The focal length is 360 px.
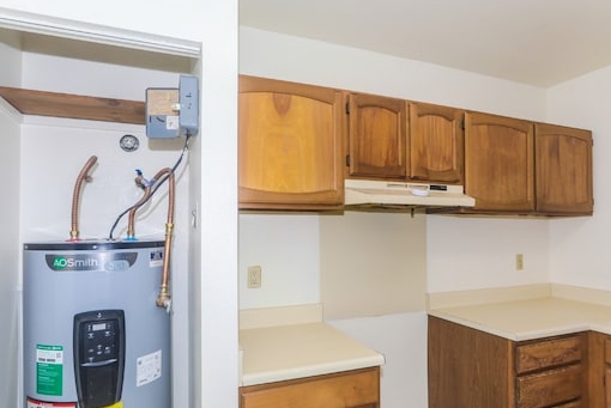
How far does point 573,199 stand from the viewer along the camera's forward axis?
7.89 feet

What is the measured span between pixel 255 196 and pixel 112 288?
2.10ft

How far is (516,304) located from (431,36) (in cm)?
179

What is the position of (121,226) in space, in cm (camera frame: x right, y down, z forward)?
(-84, 11, 162)

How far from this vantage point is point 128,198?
1638 mm

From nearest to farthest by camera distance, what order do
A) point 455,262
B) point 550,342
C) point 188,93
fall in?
point 188,93 → point 550,342 → point 455,262

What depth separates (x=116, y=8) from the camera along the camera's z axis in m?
1.12

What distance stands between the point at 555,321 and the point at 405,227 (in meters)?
0.94

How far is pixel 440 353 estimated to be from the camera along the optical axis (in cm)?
217

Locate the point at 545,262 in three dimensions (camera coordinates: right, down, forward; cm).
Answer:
(180, 45, 272)

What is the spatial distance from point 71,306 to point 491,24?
234 cm

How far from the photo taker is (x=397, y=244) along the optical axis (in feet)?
7.20

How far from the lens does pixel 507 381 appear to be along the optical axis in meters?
1.76

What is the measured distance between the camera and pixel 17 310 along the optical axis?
4.72 feet

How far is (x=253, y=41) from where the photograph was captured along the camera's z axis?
6.52 ft

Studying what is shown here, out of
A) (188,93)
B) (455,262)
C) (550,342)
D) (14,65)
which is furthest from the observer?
(455,262)

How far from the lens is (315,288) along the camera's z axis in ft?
6.57

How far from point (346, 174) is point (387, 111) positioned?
40cm

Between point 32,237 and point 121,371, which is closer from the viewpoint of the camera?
point 121,371

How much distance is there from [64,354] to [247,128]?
107 centimetres

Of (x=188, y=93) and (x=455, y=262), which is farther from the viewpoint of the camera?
(x=455, y=262)

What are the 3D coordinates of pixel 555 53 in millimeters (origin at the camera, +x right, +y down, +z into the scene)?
(1528, -920, 2288)

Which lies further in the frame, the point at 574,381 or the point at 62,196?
the point at 574,381
